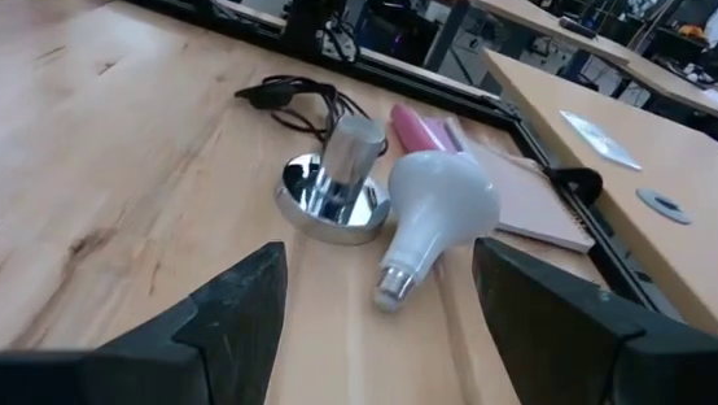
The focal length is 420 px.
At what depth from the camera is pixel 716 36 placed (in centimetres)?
288.1

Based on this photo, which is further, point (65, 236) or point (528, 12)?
point (528, 12)

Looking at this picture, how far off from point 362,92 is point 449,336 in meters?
0.397

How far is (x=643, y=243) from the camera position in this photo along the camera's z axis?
479 millimetres

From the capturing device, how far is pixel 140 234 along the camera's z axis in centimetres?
26.7

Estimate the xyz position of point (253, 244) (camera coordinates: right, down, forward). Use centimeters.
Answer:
(-7.5, 3.0, 29.7)

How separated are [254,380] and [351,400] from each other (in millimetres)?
165

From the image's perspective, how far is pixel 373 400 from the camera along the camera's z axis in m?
0.233

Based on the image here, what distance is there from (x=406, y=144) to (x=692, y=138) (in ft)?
3.138

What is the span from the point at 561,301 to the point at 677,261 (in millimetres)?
492

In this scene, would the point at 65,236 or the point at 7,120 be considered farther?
the point at 7,120

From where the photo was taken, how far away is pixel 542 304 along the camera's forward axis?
0.078 meters

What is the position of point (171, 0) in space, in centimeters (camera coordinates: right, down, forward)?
(-26.7, -28.7, 57.8)

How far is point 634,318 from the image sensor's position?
0.219 feet

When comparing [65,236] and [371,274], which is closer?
[65,236]

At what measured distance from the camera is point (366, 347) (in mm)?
260

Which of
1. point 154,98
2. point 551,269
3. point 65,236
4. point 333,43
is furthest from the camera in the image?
point 333,43

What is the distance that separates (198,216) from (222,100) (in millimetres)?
187

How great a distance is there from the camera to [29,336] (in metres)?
0.190

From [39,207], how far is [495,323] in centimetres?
28.0

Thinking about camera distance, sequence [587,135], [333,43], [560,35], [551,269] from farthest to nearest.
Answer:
1. [560,35]
2. [587,135]
3. [333,43]
4. [551,269]

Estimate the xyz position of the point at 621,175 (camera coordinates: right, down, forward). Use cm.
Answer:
(38.2, -3.9, 62.6)

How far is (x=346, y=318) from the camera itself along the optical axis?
0.274 meters
